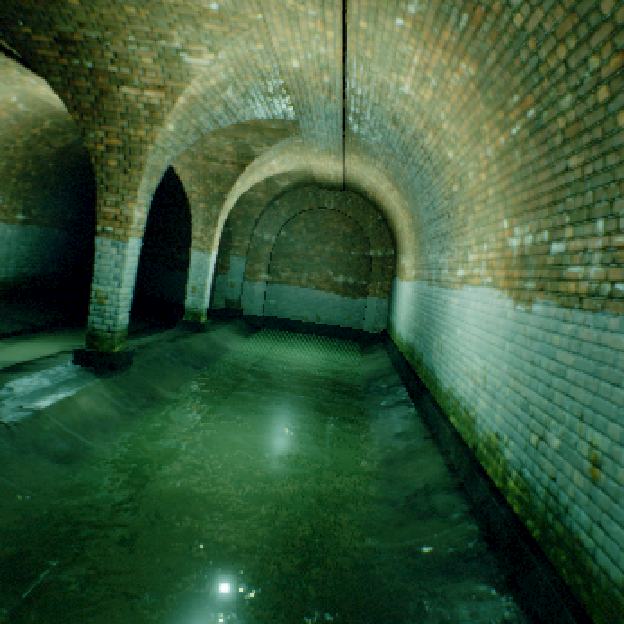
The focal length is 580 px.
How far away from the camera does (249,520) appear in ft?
17.1

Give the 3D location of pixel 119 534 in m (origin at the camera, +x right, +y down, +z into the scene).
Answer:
(-1.51, 1.75, 4.68)

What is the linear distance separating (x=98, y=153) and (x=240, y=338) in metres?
7.54

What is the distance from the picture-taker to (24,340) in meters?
12.0

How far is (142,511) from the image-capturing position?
16.8 feet

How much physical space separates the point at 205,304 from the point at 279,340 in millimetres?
3989

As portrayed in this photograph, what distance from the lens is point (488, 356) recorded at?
5570mm

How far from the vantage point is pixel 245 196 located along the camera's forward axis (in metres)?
17.0

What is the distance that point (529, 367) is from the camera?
14.3ft

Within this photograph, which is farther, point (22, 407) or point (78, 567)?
point (22, 407)

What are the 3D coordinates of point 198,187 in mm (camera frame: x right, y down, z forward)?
(-2478, -2760, 12796)

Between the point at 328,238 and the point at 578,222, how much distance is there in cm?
1464

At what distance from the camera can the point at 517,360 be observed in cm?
467

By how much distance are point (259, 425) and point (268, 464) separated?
61.4 inches

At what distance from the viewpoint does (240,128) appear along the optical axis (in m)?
11.3

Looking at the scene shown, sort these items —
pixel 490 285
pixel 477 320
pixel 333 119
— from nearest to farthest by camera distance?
pixel 490 285, pixel 477 320, pixel 333 119

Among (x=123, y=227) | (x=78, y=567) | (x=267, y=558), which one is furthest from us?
(x=123, y=227)

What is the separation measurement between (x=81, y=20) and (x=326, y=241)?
1197cm

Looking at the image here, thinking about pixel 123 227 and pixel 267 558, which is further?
pixel 123 227

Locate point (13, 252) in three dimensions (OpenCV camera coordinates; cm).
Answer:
(-725, -147, 1440)

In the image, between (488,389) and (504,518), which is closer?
(504,518)

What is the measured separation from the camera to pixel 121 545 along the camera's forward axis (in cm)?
452

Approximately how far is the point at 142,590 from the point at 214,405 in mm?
4624
